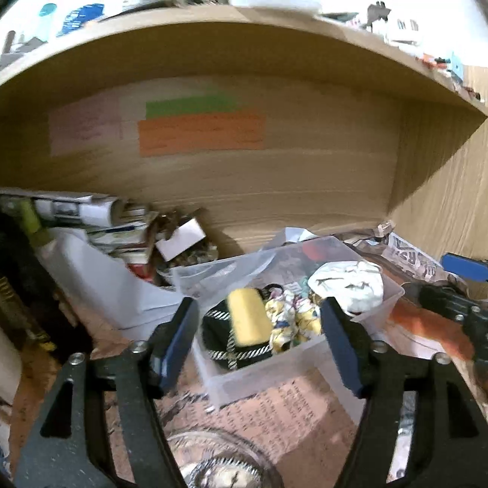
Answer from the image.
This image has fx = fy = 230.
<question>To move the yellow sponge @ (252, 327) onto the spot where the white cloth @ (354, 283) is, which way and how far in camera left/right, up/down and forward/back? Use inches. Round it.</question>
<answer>right by 4, up by 2, forward by 1</answer>
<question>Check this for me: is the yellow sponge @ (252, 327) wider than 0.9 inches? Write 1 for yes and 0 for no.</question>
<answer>1</answer>
